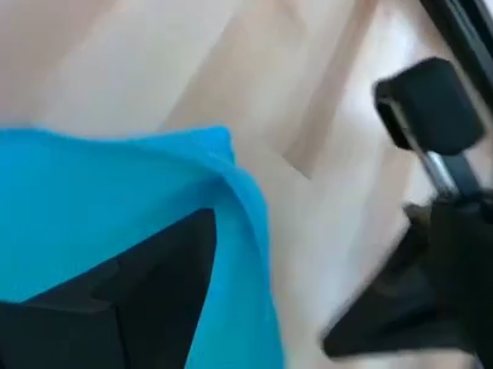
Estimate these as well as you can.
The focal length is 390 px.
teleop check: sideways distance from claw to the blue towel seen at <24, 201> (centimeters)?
10.0 centimeters to the left, approximately.
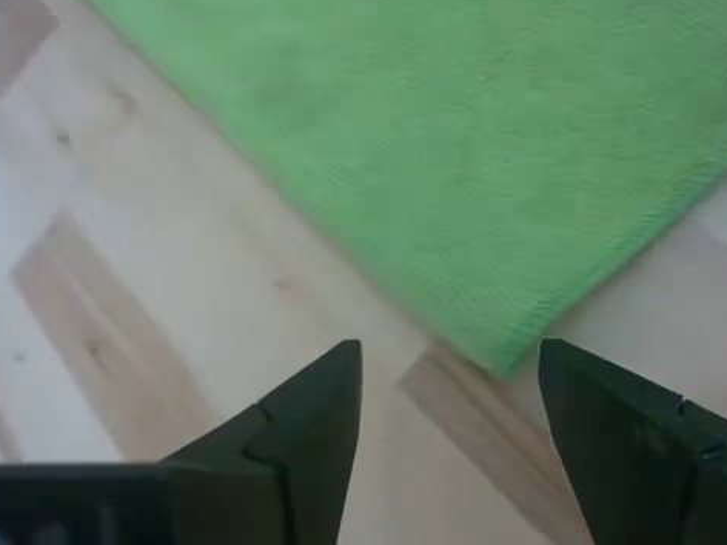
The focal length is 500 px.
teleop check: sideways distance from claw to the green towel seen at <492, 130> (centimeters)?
1.6 centimeters to the right, approximately.
